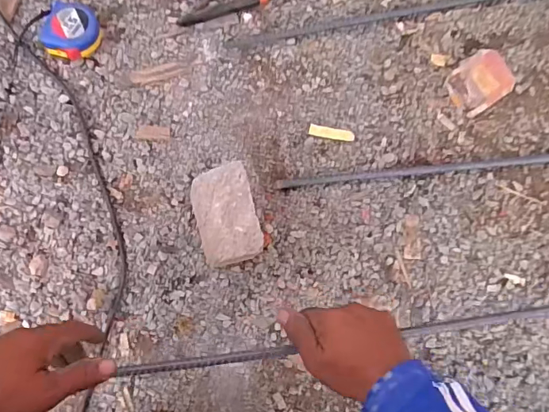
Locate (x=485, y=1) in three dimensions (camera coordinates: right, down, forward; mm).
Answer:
(285, -276, 700)

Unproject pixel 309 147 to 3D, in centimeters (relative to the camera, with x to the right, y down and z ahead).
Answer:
(4.5, -7.6, 63.3)

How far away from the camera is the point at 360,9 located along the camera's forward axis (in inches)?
26.73

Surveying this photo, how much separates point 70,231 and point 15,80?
0.218 metres

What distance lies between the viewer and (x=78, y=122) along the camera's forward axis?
1.927ft

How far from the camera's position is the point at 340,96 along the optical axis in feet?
2.140

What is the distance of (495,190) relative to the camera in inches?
25.53

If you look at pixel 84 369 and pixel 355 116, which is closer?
pixel 84 369

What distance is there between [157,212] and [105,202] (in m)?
0.070

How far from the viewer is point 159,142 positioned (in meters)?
0.602

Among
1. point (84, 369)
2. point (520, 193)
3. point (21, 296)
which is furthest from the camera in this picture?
point (520, 193)

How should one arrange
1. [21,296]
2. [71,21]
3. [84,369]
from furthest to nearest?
[71,21] → [21,296] → [84,369]

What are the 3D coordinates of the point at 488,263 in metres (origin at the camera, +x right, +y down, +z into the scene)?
(0.273, 0.076, 0.626)

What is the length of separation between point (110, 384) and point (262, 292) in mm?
219

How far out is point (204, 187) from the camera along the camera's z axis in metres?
0.515

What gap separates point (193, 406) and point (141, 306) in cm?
13.8

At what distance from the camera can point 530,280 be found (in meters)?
0.629

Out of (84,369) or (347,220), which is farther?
(347,220)

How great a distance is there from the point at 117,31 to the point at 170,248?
0.306 metres

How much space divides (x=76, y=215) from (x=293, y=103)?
0.324m

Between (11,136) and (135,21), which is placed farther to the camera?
(135,21)

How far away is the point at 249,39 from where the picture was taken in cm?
64.9

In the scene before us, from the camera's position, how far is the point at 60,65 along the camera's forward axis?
23.64 inches
